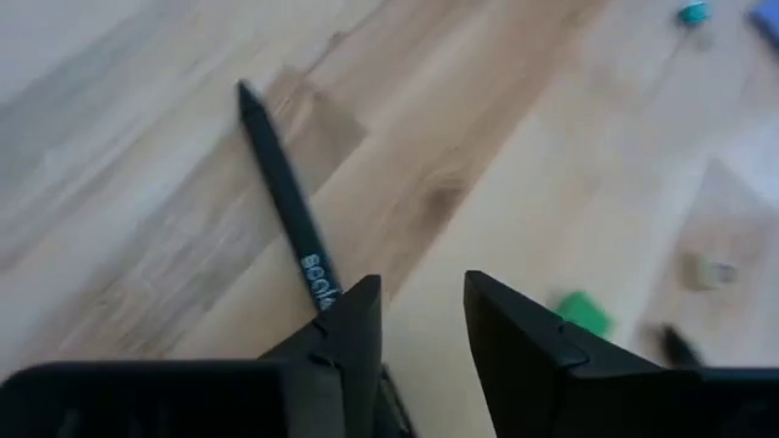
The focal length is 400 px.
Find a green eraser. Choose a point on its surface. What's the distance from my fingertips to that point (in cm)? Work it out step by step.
Where the fingertips would meet: pixel (428, 291), depth ≈ 11.0 cm
Green eraser: pixel (579, 310), depth ≈ 14.6 cm
Ahead = object depth − fingertip depth = 14.6 − 11.0 = 3.6 cm
Right of the fingertips ≈ 6.0 cm
Down from the fingertips ≈ 1.4 cm
Straight-line distance = √(ahead² + right² + down²) = √(3.6² + 6.0² + 1.4²) = 7.1 cm
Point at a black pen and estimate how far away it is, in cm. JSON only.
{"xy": [307, 245], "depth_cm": 12.9}
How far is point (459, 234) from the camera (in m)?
0.147
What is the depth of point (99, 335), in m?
0.109
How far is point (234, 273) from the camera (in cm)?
12.2
